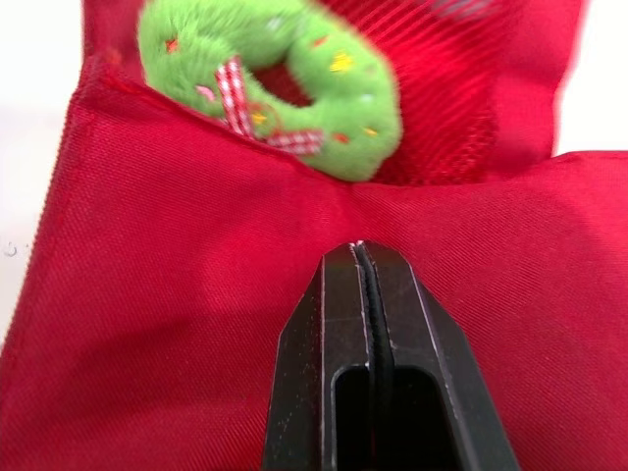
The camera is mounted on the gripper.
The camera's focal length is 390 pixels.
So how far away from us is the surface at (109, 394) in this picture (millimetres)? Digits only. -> 75
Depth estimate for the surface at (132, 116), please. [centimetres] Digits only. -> 8.3
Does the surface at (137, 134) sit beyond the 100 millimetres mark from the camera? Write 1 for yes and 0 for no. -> 0
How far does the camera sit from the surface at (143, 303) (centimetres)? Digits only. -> 8.0
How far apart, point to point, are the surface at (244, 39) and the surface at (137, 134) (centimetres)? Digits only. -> 4.2
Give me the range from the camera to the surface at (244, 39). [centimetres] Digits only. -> 10.3
